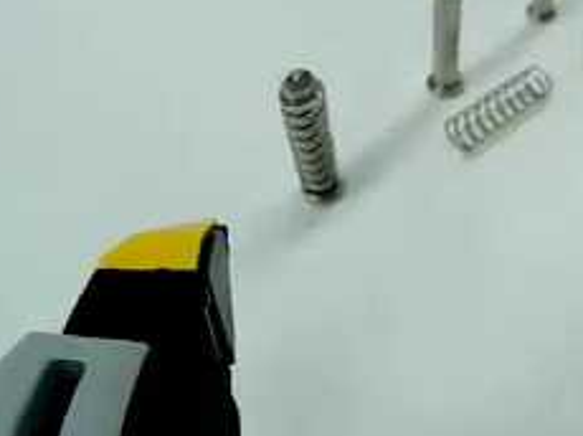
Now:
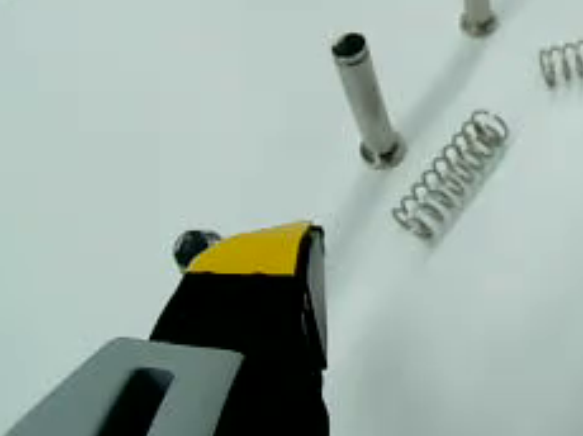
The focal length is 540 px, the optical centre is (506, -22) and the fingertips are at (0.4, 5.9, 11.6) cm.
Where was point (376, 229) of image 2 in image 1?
[426, 138]
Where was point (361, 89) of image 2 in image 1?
[446, 23]
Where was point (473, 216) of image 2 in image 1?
[509, 145]
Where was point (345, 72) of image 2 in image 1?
[439, 1]
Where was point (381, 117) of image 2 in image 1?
[454, 55]
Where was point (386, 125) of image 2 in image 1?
[455, 64]
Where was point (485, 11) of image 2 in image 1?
[549, 3]
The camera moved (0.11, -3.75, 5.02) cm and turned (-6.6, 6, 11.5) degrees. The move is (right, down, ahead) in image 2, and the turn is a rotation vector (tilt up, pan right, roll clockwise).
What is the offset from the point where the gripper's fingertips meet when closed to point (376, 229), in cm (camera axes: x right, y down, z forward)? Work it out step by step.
In image 1: (426, 138)
Lens distortion: too large to triangulate
Estimated depth ≈ 17.0 cm
Right of the camera ≈ -4.5 cm
Down from the camera ≈ 8.8 cm
Offset = (right, down, depth) - fingertips = (-4.5, 8.8, 17.0) - (0.4, 5.9, 11.6) = (-4.9, 2.9, 5.4) cm
Between the fingers? no
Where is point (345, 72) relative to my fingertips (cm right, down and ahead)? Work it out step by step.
In image 1: (439, 1)
Lens distortion: small
Corrected for the turn = (439, 1) rotated by (6.6, -6, -11.5) degrees = (381, -42)
Parallax in y = -42 - 72 = -114 px
Pixels from centre = -42 - (-22) = -20 px
Depth = (focal length × move down - pixels from centre × move ahead) / parallax = (540 × (-3.75) - (-20) × 5.02) / (-114) = (-2025 - (-100.4)) / (-114) = -1924.6 / (-114) = 16.9 cm
Right of the camera ≈ -5.2 cm
Down from the camera ≈ 3.1 cm
Offset = (right, down, depth) - fingertips = (-5.2, 3.1, 16.9) - (0.4, 5.9, 11.6) = (-5.6, -2.8, 5.3) cm
Between the fingers? no
